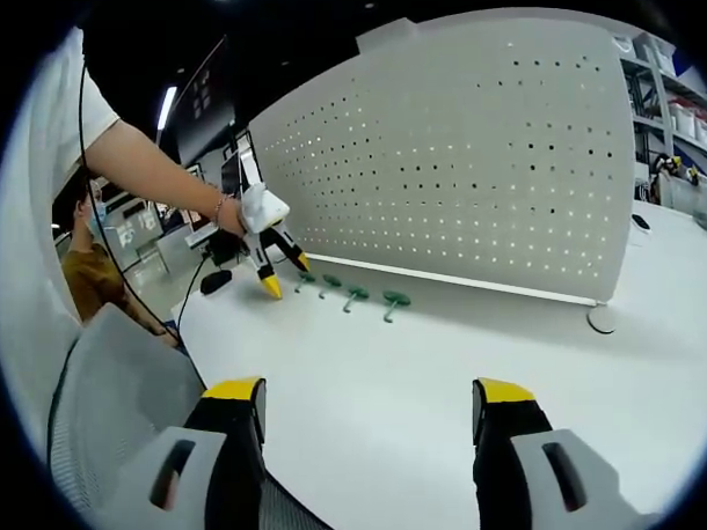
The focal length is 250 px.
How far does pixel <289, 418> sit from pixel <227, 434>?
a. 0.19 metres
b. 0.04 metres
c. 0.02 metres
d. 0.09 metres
a
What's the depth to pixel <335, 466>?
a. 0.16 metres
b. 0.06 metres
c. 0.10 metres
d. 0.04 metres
a
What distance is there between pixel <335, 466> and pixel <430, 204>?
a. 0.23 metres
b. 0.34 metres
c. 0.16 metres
b
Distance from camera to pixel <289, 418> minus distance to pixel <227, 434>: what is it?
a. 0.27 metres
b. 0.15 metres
b
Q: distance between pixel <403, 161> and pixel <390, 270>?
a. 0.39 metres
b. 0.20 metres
b
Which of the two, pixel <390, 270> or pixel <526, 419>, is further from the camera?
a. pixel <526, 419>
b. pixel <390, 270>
b
